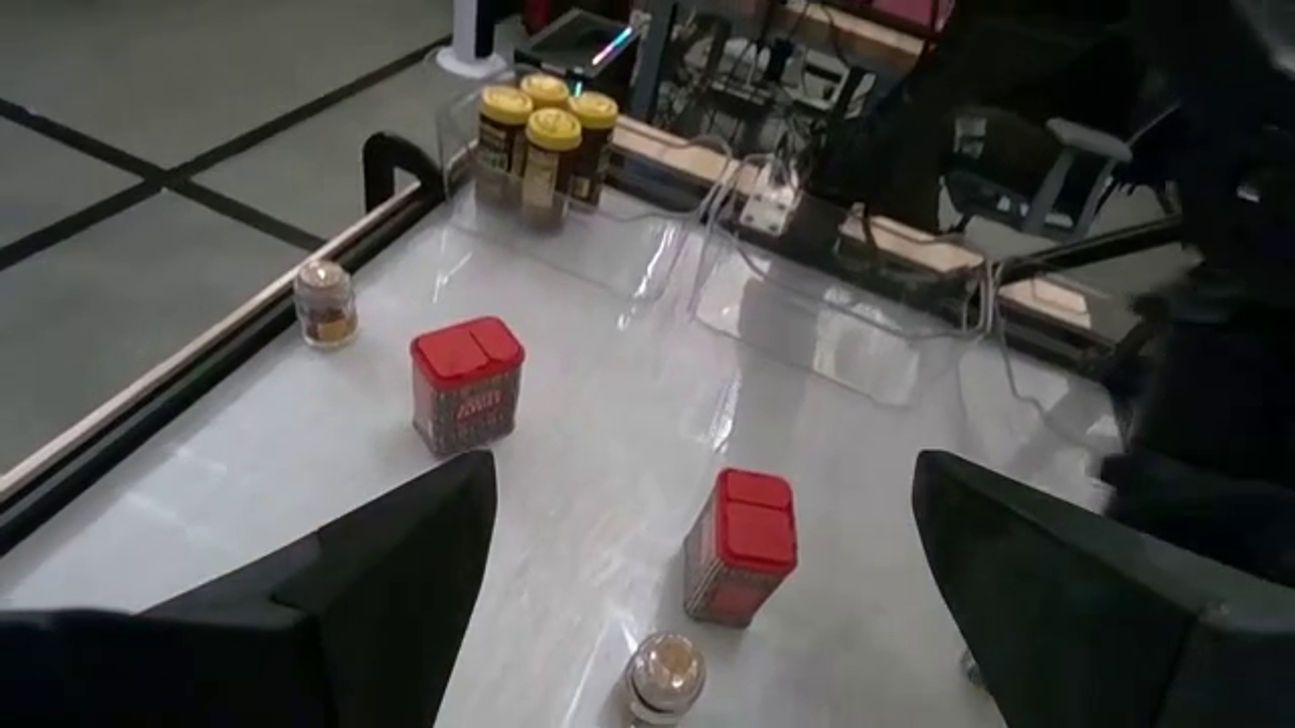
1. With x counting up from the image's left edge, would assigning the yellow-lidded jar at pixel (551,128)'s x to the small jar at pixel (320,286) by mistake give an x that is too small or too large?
too large
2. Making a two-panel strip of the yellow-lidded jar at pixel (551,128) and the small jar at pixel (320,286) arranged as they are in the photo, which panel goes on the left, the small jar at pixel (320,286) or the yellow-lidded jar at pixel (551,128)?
the small jar
